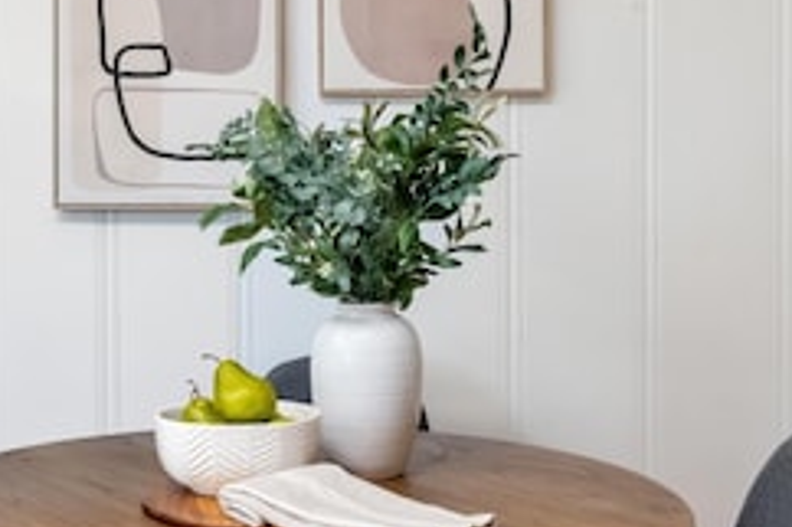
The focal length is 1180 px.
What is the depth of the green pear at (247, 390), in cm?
161.5
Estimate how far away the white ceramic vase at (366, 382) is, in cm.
169.0
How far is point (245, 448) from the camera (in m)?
1.58
